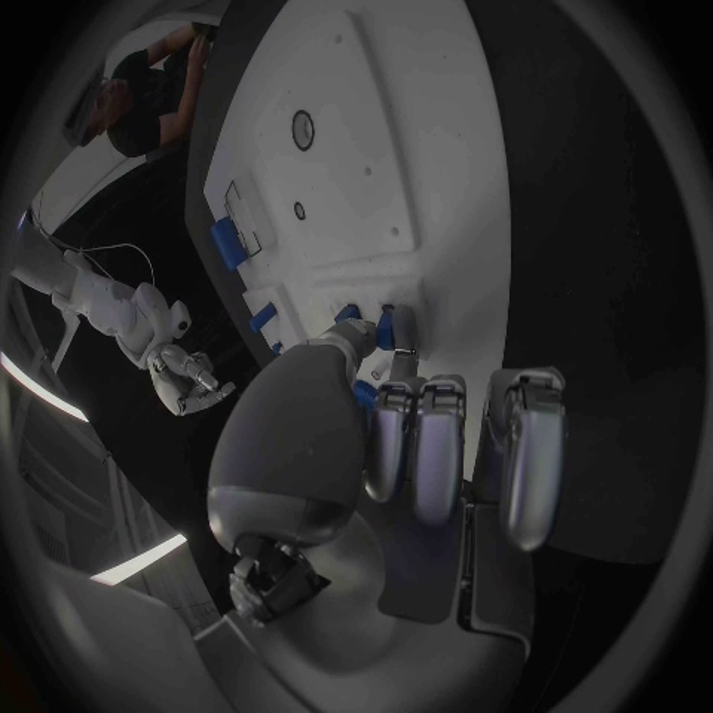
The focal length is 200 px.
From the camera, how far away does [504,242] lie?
0.078m

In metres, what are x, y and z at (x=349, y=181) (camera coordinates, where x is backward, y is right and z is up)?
(-0.101, -0.006, 0.082)

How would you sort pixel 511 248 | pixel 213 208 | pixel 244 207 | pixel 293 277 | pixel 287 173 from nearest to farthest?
pixel 511 248, pixel 287 173, pixel 244 207, pixel 293 277, pixel 213 208

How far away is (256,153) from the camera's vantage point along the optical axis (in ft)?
0.460

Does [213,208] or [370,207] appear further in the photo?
[213,208]

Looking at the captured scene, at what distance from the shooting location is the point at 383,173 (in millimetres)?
88

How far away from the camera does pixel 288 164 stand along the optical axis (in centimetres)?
11.8

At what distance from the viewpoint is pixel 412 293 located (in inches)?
4.74

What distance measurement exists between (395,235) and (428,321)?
51mm

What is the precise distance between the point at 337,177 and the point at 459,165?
0.070m

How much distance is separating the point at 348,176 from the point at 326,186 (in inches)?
0.81

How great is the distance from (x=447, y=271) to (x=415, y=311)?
30 millimetres

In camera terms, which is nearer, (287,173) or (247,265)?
(287,173)

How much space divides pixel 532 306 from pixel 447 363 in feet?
0.230

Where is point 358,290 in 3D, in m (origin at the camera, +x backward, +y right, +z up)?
(-0.149, -0.001, 0.041)

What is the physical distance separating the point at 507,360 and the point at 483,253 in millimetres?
59

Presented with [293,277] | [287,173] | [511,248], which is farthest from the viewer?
[293,277]

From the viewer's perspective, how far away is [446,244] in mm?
98

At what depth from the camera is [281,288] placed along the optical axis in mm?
240

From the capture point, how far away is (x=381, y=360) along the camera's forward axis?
0.194 m

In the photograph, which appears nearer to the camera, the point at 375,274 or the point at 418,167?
the point at 418,167

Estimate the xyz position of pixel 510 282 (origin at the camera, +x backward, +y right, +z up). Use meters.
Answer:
(-0.086, 0.078, 0.031)

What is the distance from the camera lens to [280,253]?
20.7cm
